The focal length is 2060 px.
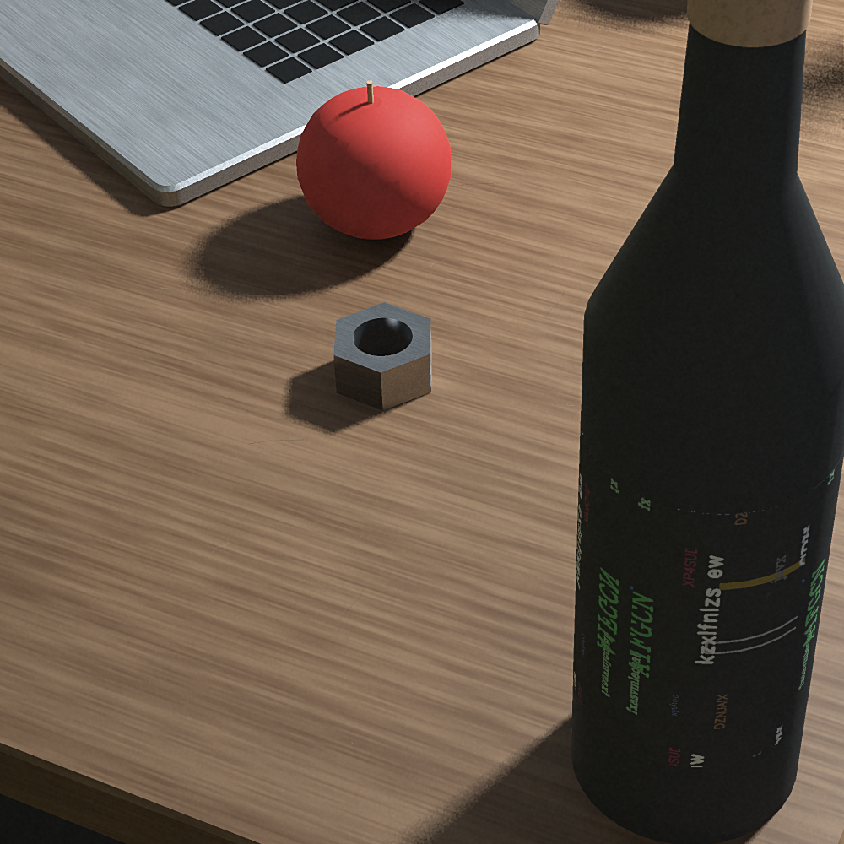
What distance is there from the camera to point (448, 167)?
0.89 m

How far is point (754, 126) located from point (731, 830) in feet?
0.85

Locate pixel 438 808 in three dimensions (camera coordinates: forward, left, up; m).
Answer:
(0.679, -0.005, -0.128)

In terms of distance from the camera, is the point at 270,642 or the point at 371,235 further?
the point at 371,235

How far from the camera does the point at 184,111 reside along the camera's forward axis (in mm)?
971

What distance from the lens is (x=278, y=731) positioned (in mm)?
706

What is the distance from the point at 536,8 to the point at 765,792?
491mm

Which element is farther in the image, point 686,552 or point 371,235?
point 371,235

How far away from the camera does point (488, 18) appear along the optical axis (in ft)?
3.36

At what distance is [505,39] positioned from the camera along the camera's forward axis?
1014mm

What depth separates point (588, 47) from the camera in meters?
1.02

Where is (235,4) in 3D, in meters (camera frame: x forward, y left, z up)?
(1.042, 0.094, 0.211)

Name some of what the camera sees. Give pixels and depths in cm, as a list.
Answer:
- nut (383, 356): 82.0 cm

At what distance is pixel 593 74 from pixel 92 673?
0.43 m

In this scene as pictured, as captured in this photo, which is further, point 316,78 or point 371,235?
point 316,78

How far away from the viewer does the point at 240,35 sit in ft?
3.34

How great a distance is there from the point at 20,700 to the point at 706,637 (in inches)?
10.06

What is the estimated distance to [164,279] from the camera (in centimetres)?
89.5
